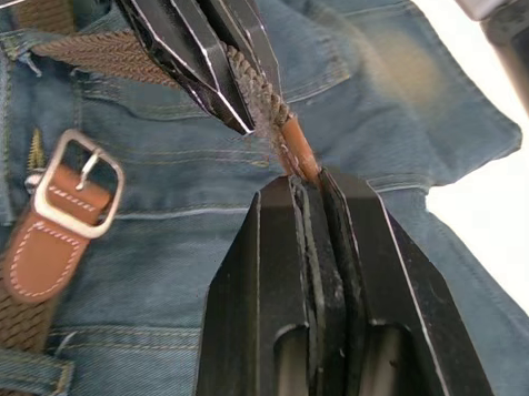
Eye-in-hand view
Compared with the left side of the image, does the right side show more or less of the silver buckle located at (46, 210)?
less

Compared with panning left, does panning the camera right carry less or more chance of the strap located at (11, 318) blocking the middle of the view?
less

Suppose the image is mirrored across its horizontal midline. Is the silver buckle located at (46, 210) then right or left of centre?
left

